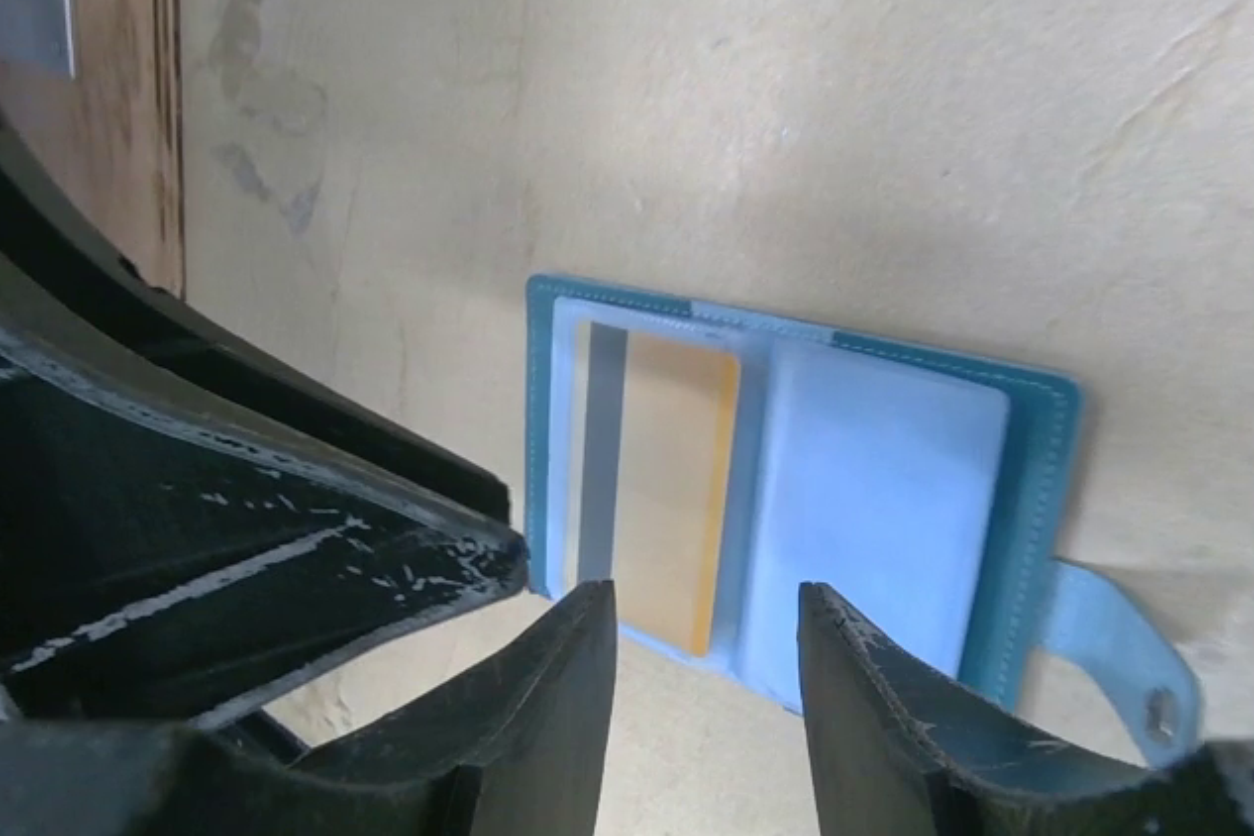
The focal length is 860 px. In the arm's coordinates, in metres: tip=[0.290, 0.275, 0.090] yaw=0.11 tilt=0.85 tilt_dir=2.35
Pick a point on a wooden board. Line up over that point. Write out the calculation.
Wooden board: at (100, 125)
Spot straight below the gripper: (868, 527)
Gap right in the image: about -0.363 m
Gap up in the image: about 0.128 m
Image right, in the arm's axes = (cos(yaw), sin(yaw)) = (cos(0.11), sin(0.11)) = (0.994, 0.110)
Image up, in the arm's axes = (-sin(yaw), cos(yaw)) = (-0.110, 0.994)
Move = gap right * image right + gap up * image up = -0.363 * (0.994, 0.110) + 0.128 * (-0.110, 0.994) = (-0.375, 0.087) m
Goal = tip + move = (0.290, 0.275) + (-0.375, 0.087) = (-0.085, 0.362) m
Distance to move = sqrt((-0.375)^2 + 0.087^2) = 0.385 m
Lined up to begin with (within 0.02 m)? 0.385 >= 0.02, so no
